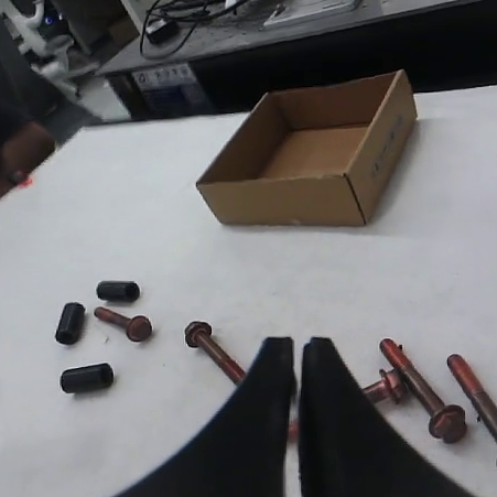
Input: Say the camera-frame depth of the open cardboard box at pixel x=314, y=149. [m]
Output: Looks like 0.532m.
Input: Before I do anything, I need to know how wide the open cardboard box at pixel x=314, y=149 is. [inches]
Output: Roughly 7.3in.
